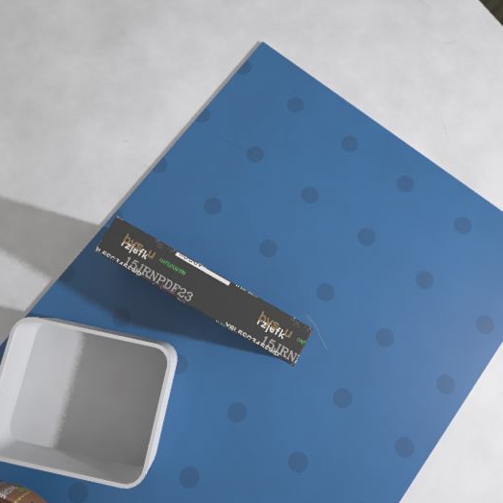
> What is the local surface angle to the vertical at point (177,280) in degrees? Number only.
90
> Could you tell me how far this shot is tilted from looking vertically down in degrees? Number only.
10
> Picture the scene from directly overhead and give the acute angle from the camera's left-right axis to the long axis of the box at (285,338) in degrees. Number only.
29
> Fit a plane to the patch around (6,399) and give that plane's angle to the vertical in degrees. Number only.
0
